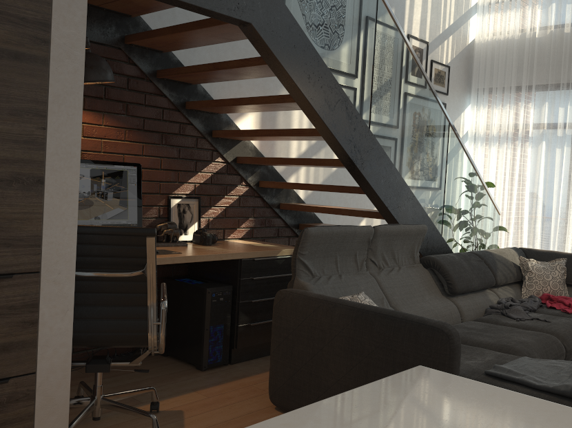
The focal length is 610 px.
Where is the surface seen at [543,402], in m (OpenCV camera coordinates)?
(0.47, 0.34, 1.11)

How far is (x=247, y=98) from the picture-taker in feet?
12.6

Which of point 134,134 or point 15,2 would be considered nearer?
point 15,2

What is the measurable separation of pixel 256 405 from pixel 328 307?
0.76 metres

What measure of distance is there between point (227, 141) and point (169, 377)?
1769 millimetres

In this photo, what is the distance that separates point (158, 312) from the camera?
426 centimetres

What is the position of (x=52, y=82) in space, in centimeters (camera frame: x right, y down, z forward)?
(-83, -47, 219)

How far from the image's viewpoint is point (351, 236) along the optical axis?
356cm

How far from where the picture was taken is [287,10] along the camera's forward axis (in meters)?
3.24

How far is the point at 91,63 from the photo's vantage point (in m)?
3.31

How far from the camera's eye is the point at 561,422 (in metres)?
1.02

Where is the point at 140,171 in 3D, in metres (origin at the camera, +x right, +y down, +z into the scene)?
(-0.92, -0.27, 3.89)

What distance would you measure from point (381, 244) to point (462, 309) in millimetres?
762

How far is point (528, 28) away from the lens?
6.71 metres

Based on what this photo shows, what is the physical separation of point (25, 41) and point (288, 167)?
3138 millimetres

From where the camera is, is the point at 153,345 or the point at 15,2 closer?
the point at 15,2

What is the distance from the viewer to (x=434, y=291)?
4.06 metres

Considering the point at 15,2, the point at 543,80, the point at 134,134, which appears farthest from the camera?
the point at 543,80

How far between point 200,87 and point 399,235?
5.74ft

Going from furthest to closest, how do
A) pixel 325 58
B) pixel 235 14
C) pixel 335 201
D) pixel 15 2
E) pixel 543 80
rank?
pixel 543 80 → pixel 335 201 → pixel 325 58 → pixel 235 14 → pixel 15 2

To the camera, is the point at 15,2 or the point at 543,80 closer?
the point at 15,2

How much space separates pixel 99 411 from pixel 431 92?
3.10m

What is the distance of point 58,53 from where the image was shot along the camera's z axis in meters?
2.19
